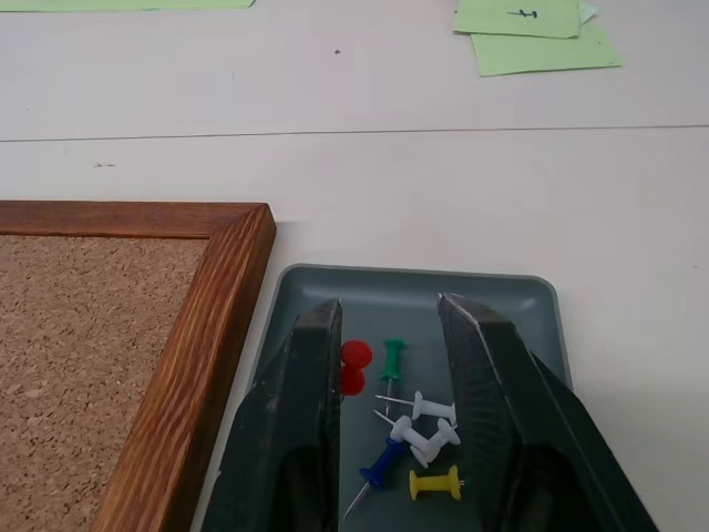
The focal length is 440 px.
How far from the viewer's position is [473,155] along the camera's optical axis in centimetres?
21.3

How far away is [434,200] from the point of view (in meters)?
0.196

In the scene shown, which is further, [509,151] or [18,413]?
[509,151]

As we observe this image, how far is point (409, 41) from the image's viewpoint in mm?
288

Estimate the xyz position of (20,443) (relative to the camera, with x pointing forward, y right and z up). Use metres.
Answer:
(0.128, -0.098, -0.052)

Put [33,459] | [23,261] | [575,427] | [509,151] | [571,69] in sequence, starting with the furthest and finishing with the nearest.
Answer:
1. [571,69]
2. [509,151]
3. [23,261]
4. [33,459]
5. [575,427]

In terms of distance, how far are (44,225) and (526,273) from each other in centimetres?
20.1

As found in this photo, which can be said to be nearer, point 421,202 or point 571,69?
point 421,202

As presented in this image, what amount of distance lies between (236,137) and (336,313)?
17.9cm

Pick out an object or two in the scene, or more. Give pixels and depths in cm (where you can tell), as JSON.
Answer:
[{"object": "tray", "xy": [521, 300], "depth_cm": 15.2}, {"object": "red pushpin", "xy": [355, 364]}]

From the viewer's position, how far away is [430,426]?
0.131 meters

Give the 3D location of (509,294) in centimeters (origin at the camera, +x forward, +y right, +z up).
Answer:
(15.3, 5.6, -0.9)

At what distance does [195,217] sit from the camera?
0.580 feet

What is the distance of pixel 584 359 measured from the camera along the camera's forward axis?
14.6 centimetres

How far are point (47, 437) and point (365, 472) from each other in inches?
3.76

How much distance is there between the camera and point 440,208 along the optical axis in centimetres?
19.2

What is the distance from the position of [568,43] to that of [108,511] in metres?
0.327

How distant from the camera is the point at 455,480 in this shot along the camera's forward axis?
0.387 feet
